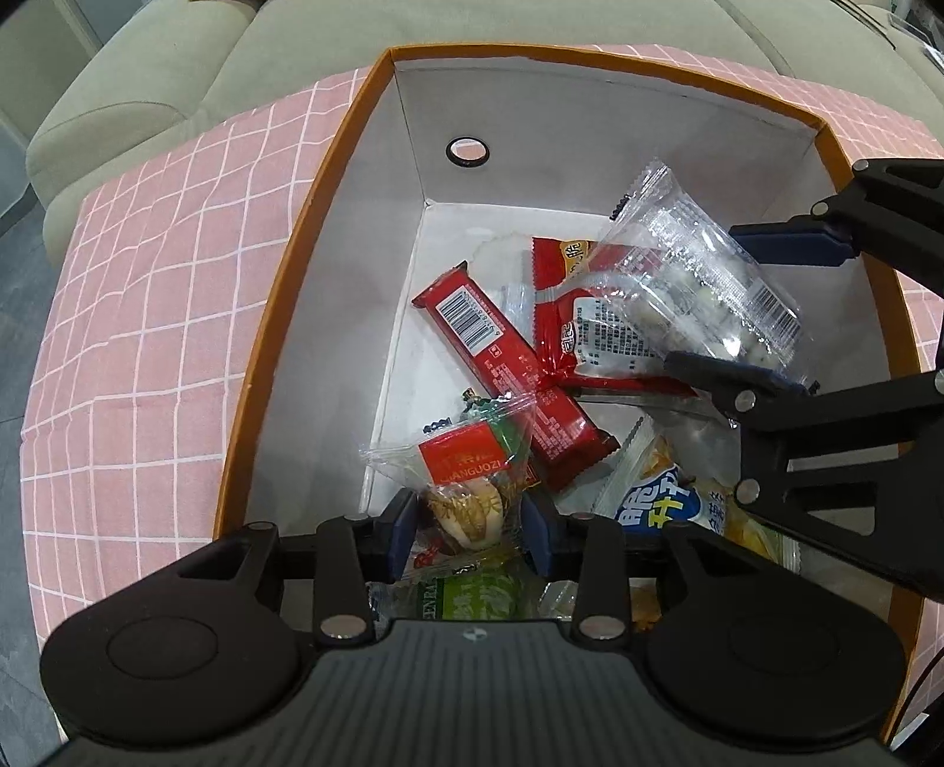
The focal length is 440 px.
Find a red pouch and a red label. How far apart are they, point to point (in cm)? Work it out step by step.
Red pouch: at (568, 443), depth ≈ 18.7 cm
Red label: at (464, 454), depth ≈ 14.6 cm
Difference in the image plane ≈ 4.4 cm
Depth difference = 18.7 - 14.6 = 4.1 cm
Straight-line distance = sqrt(difference in the image plane^2 + depth difference^2) = sqrt(4.4^2 + 4.1^2) = 6.0 cm
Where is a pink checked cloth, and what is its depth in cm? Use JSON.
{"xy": [175, 251], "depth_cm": 26.0}
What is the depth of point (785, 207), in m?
0.18
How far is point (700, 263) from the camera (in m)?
0.14
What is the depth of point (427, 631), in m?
0.06
